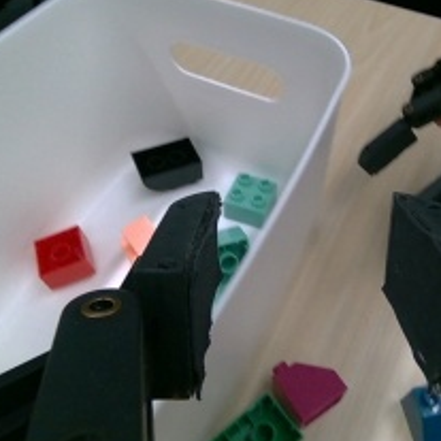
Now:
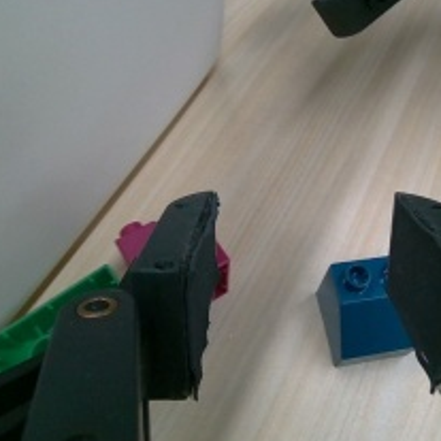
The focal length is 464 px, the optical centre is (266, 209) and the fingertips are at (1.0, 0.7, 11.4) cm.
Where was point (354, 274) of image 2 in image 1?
[429, 395]
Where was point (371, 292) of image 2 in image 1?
out of view
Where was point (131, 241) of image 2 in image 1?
[282, 378]
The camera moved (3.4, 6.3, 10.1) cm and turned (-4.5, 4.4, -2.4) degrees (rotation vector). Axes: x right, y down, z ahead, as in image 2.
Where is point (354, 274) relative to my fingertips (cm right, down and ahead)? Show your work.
In image 1: (429, 395)
Lens distortion: small
Without the rotation = (429, 395) rotated by (4.5, -4.4, 2.4) degrees = (379, 356)
Disparity in y = 356 - 274 = 82 px
Pixels from centre = 356 - 209 = 147 px
Depth = (focal length * move down - pixels from centre * move ahead) / disparity = (464 * 6.3 - 147 * 10.1) / 82 = (2923.2 - 1484.7) / 82 = 1438.5 / 82 = 17.5 cm
Right of the camera = (x - centre x) * depth / focal length = (354 - 266) * 17.5 / 464 = 3.3 cm
Down from the camera = (y - centre y) * depth / focal length = (274 - 209) * 17.5 / 464 = 2.5 cm
Offset = (right, down, depth) - fingertips = (3.3, 2.5, 17.5) - (1.0, 0.7, 11.4) = (2.3, 1.8, 6.1) cm
Between the fingers? no
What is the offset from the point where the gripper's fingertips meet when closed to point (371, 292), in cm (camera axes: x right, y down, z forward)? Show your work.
In image 1: out of view, so can't triangulate
Depth by eye: about 16.7 cm
Right of the camera = (x - centre x) * depth / focal length = (371 - 266) * 16.7 / 464 = 3.8 cm
Down from the camera = (y - centre y) * depth / focal length = (292 - 209) * 16.7 / 464 = 3.0 cm
Offset = (right, down, depth) - fingertips = (3.8, 3.0, 16.7) - (1.0, 0.7, 11.4) = (2.8, 2.3, 5.3) cm
Between the fingers? no
